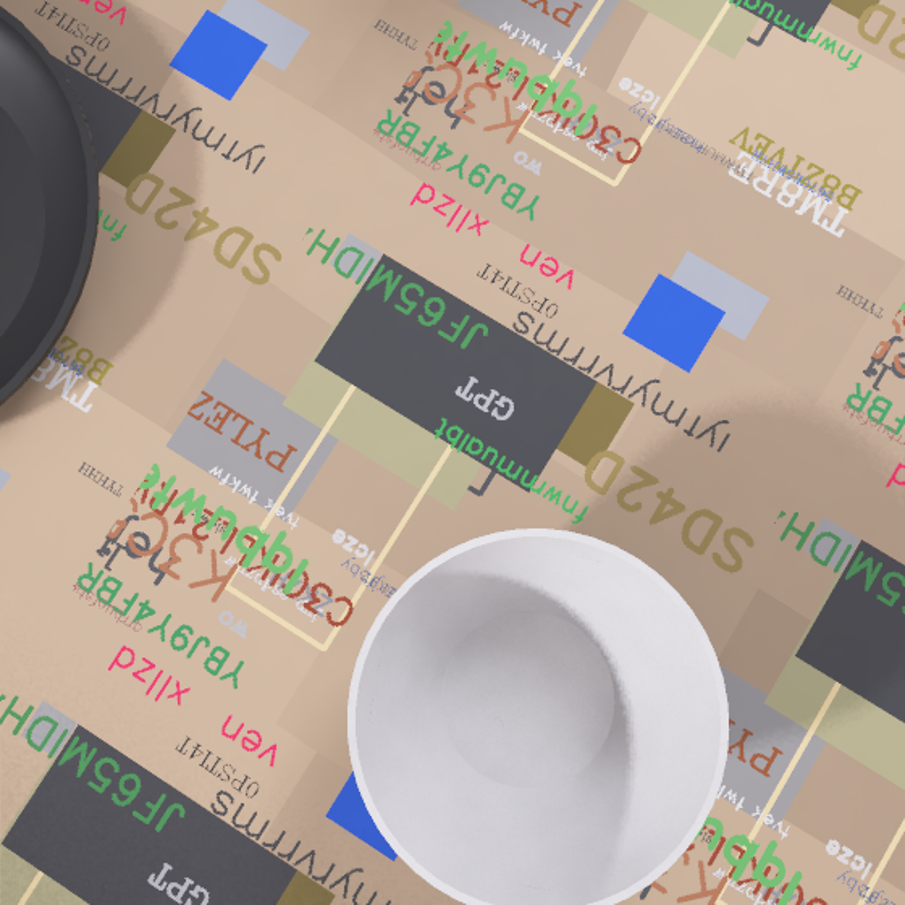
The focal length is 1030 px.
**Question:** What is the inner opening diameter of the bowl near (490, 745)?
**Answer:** 8 centimeters

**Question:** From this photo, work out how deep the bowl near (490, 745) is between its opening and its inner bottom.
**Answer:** 4 centimeters

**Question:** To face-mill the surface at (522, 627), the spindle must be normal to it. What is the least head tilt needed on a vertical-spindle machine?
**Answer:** 0°

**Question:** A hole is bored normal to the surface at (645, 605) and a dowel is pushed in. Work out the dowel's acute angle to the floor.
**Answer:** 21°

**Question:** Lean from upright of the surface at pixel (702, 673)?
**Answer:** 18°

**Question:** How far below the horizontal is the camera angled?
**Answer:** 82°

